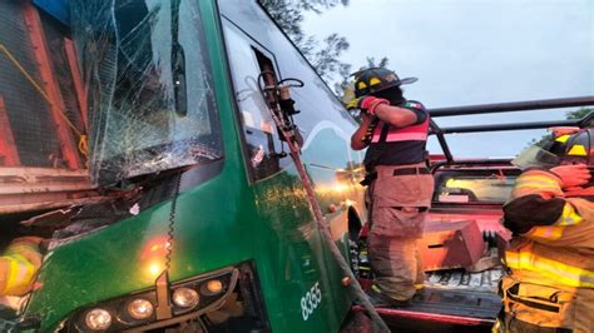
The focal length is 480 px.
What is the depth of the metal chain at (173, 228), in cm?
149.2
